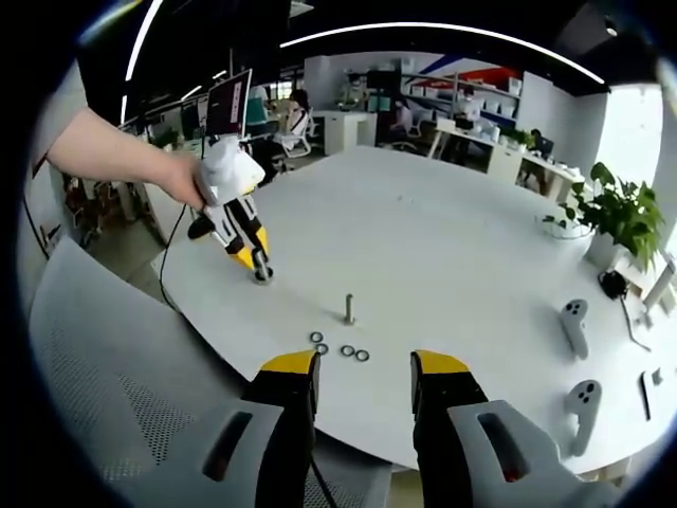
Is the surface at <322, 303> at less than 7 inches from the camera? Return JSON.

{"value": false}

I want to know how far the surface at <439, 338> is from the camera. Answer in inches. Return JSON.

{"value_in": 11.4}

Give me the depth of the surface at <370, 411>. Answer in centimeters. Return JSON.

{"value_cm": 21.3}

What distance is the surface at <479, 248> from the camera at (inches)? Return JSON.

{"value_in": 17.9}

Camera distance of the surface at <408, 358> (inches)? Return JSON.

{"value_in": 10.5}

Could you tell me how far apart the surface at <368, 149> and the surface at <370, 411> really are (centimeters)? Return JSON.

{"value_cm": 116.1}

